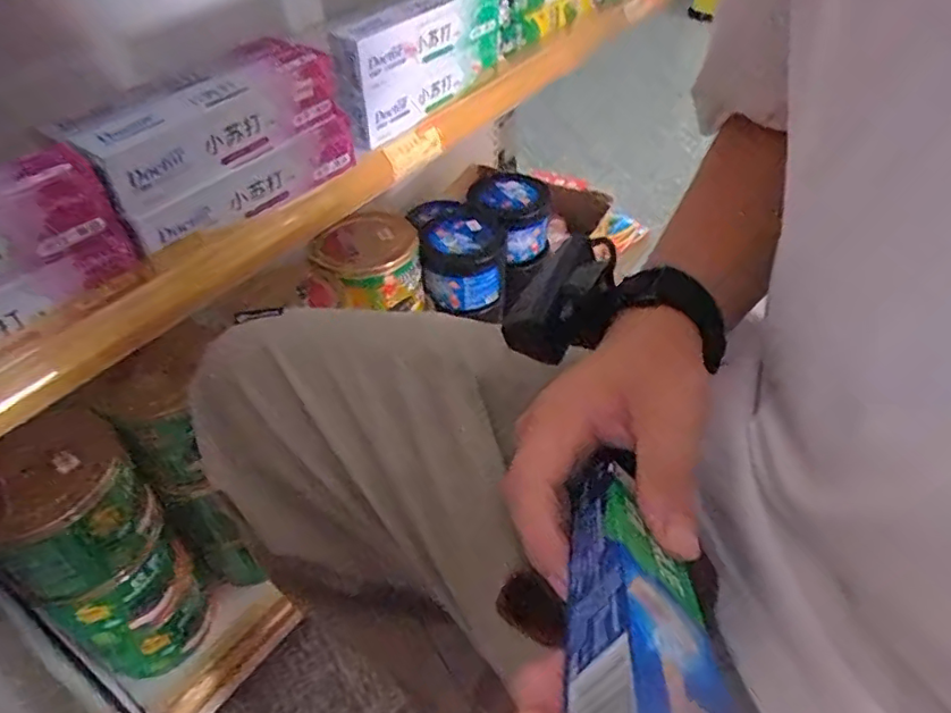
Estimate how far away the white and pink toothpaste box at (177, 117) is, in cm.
53.7
